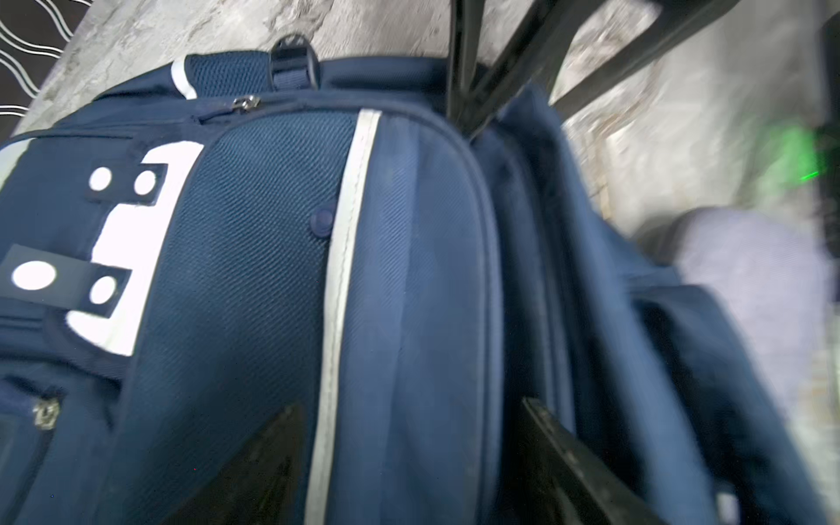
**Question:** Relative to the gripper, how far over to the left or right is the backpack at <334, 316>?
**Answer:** Just about 28 mm left.

